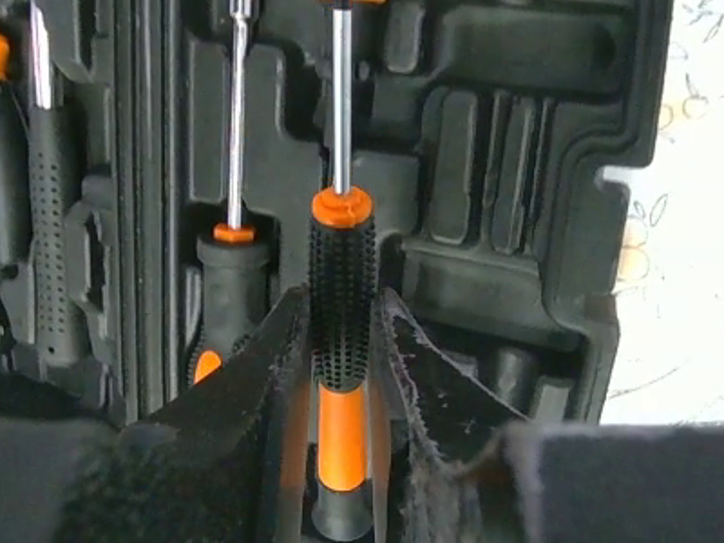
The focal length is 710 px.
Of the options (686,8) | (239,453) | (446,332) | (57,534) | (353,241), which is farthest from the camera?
(446,332)

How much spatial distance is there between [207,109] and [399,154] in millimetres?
67

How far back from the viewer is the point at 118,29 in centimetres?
21.8

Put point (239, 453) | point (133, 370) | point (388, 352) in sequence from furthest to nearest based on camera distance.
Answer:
point (133, 370), point (388, 352), point (239, 453)

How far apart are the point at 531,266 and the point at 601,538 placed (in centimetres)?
17.7

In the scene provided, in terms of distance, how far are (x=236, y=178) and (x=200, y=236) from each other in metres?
0.025

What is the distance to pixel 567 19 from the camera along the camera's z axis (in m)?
0.185

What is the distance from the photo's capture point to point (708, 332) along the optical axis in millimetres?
206

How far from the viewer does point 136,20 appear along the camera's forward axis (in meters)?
0.216

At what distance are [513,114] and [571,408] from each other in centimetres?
8.2

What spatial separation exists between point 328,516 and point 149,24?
0.152m

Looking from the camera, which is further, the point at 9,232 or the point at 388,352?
the point at 9,232

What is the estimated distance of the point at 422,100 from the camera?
202mm

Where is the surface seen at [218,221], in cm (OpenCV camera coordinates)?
(-4.9, -1.7, 24.2)

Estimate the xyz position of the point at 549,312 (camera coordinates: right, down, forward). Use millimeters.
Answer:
(50, 11, 191)

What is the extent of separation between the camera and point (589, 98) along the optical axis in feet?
0.594

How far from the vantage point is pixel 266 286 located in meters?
0.244

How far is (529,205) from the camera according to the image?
19.0 cm

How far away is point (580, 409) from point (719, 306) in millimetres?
50

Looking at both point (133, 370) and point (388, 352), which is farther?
point (133, 370)

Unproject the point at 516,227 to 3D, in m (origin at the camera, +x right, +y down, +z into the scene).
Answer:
(0.042, -0.012, 0.192)

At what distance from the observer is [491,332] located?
0.729 feet
